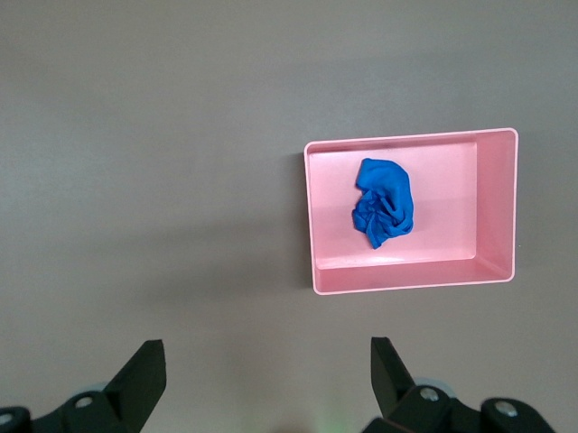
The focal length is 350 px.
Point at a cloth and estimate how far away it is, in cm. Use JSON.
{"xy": [384, 203], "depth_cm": 59.4}
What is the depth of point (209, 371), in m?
0.689
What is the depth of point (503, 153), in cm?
53.7
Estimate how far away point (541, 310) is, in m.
0.657
